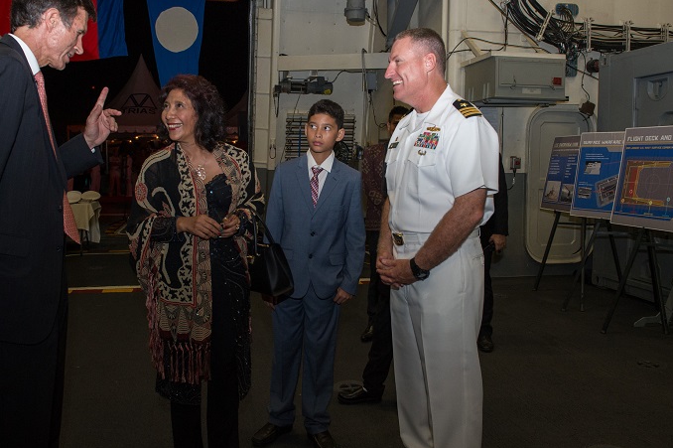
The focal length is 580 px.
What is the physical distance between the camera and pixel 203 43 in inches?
652

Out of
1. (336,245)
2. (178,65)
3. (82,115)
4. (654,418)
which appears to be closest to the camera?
(336,245)

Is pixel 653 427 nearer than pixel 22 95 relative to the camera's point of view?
No

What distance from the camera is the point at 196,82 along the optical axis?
2.51 metres

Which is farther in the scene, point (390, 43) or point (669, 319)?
point (390, 43)

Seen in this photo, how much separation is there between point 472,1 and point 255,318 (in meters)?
4.57

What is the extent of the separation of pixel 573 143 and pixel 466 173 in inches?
185

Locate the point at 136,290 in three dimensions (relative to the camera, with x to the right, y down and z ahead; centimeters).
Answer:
(-228, 76, 661)

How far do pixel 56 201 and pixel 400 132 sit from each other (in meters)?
1.53

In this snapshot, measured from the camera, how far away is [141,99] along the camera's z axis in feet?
42.0

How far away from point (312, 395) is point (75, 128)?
14452 mm

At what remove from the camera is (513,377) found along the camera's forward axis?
13.5 ft

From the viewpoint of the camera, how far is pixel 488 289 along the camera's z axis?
460cm

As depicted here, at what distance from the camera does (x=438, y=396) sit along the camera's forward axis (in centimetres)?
246

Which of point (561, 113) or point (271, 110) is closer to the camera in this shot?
point (561, 113)

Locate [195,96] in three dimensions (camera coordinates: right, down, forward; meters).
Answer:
(-0.61, -0.55, 2.46)

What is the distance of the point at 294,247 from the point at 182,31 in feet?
21.1

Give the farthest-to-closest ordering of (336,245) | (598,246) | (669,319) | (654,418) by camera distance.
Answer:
1. (598,246)
2. (669,319)
3. (654,418)
4. (336,245)

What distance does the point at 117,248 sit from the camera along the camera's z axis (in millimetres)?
9339

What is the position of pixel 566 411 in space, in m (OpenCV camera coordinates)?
(1.38, 1.12, 3.59)

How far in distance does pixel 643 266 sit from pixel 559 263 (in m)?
1.22

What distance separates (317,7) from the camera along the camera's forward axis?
9200mm

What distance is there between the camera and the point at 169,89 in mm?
2464
